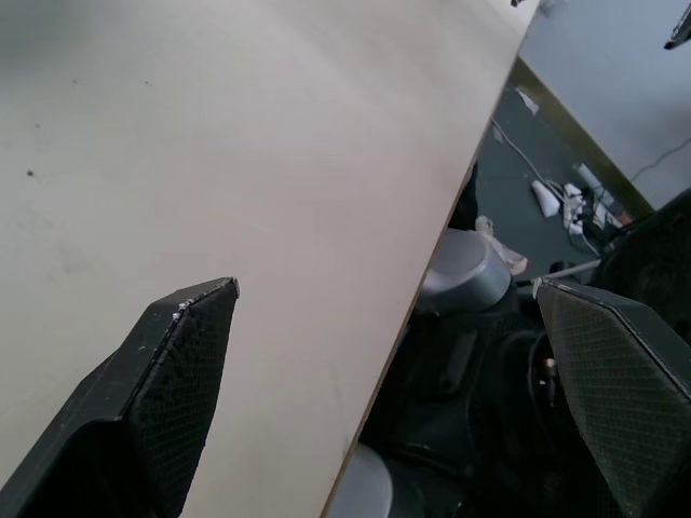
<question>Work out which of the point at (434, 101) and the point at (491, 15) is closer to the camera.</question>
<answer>The point at (434, 101).</answer>
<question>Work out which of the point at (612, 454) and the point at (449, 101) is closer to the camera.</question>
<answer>The point at (612, 454).</answer>
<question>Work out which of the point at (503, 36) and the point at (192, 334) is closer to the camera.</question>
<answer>The point at (192, 334).</answer>
